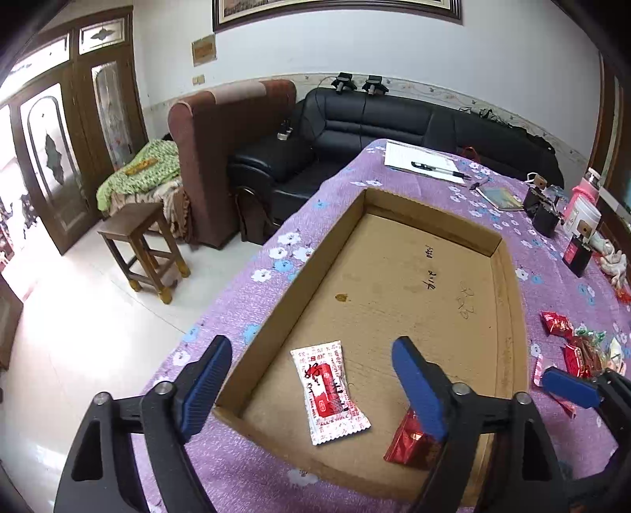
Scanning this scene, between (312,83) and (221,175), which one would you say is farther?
(312,83)

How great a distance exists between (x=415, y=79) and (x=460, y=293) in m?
1.631

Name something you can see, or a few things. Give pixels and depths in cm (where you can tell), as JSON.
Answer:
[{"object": "white-and-red snack packet", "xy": [328, 391], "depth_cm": 14.7}, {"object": "pen", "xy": [447, 172], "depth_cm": 45.5}, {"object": "dark red snack packet", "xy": [410, 442], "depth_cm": 11.5}, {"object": "stool", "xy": [142, 245]}, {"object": "shallow cardboard box", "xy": [507, 316], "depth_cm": 18.3}]

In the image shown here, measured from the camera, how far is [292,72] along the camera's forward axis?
4.412 feet

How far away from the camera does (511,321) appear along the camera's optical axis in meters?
0.173

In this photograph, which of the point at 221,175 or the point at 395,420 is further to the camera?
the point at 221,175

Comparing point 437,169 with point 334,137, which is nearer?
point 437,169

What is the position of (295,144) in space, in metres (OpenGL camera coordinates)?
(-0.100, 0.763, -1.305)

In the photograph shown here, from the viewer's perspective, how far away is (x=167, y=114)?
1930 millimetres

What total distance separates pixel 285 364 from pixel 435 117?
4.969 ft

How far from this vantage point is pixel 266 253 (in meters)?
0.260

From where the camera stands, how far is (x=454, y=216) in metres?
0.265

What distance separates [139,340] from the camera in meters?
0.993

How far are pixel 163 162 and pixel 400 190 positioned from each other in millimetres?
2019

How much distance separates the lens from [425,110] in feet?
3.551

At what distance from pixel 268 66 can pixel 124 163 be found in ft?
6.682

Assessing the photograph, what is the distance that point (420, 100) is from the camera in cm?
114.5

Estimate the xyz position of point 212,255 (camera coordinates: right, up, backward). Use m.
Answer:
(-0.615, 0.104, -1.406)
